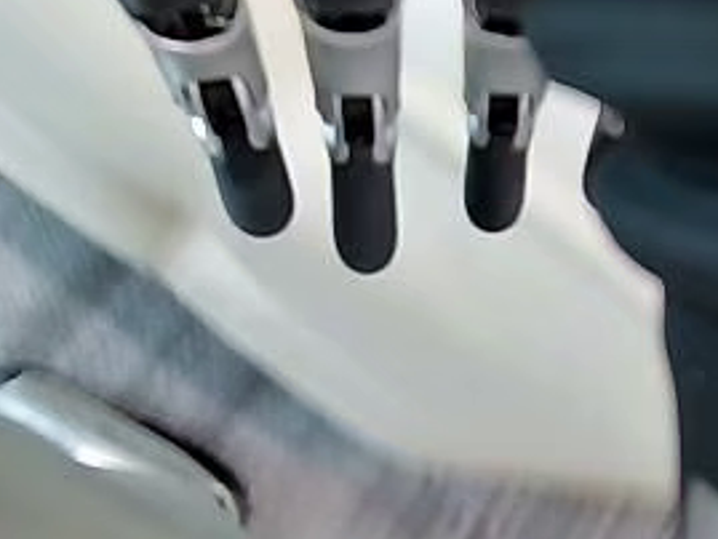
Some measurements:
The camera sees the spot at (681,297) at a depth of 8.4cm.
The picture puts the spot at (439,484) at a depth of 65.0cm.
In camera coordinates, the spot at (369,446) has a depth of 64.2cm.
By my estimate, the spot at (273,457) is 62.2cm from the camera.
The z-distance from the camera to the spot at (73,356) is 61.1cm.
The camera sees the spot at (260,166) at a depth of 15.9cm.
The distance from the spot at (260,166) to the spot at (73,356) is 49.7cm.
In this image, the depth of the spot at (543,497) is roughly 67.2cm.
